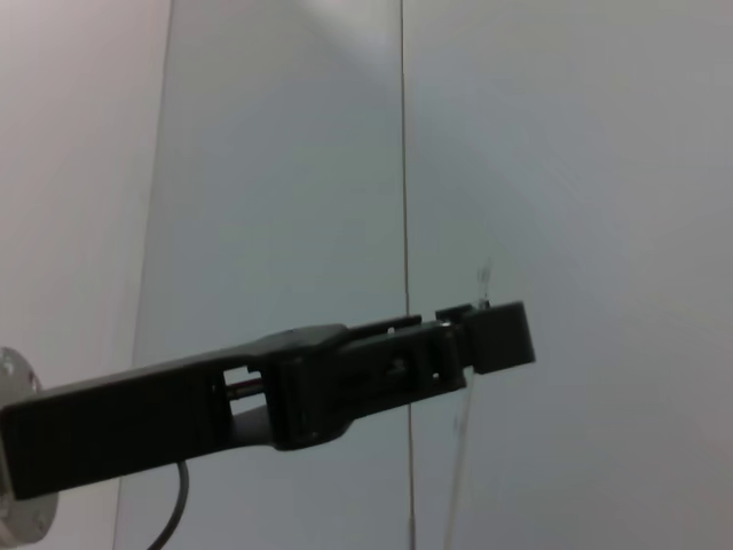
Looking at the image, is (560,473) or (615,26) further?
(615,26)

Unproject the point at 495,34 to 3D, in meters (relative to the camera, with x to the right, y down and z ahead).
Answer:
(0.115, -0.230, 0.663)

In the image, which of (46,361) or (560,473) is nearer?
(560,473)

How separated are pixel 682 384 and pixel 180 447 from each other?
46.0cm

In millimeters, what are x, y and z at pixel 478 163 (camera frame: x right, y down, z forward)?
(95, -104, 636)

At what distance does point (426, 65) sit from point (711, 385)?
401mm

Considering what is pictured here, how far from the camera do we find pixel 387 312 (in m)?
0.648

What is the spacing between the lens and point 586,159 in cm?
57.9

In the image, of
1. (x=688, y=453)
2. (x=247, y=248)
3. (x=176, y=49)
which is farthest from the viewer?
(x=176, y=49)

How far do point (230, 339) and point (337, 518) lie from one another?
0.231 m

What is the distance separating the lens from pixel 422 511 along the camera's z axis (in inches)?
22.80

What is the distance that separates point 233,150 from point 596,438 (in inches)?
20.87

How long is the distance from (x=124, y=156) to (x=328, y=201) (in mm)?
305

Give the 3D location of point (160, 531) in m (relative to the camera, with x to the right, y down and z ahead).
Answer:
(-0.226, 0.269, 0.741)

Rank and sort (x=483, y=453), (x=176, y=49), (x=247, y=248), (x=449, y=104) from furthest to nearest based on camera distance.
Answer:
(x=176, y=49), (x=247, y=248), (x=449, y=104), (x=483, y=453)

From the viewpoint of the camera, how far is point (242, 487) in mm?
692

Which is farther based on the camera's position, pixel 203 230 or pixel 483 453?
pixel 203 230

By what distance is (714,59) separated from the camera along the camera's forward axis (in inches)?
21.40

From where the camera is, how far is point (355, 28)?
77.0cm

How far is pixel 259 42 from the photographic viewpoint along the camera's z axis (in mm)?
856

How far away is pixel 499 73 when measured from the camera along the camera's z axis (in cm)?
64.8

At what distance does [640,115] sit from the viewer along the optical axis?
1.851ft

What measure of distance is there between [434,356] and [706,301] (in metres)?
0.448
